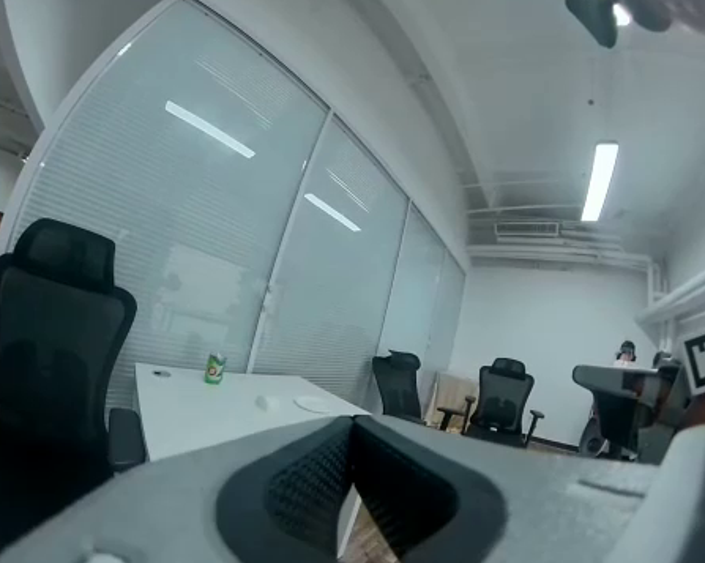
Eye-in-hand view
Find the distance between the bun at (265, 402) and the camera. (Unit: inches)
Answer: 27.6 in
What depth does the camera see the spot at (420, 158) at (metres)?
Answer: 2.292 m
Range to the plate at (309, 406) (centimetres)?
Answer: 81.6 cm
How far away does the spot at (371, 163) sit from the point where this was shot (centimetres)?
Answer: 172.5 cm
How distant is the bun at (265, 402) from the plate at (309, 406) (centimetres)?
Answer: 18.6 cm
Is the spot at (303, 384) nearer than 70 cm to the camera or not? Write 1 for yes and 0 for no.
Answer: 0
